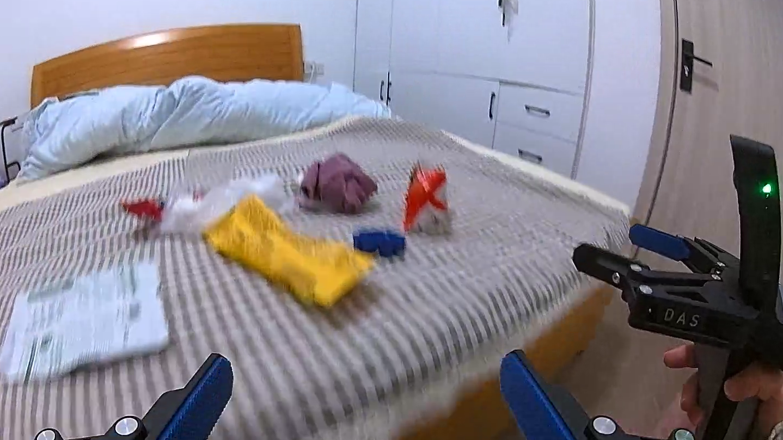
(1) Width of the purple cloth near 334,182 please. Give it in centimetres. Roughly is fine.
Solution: Close to 9 centimetres.
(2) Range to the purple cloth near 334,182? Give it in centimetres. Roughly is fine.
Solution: I'd estimate 44 centimetres.
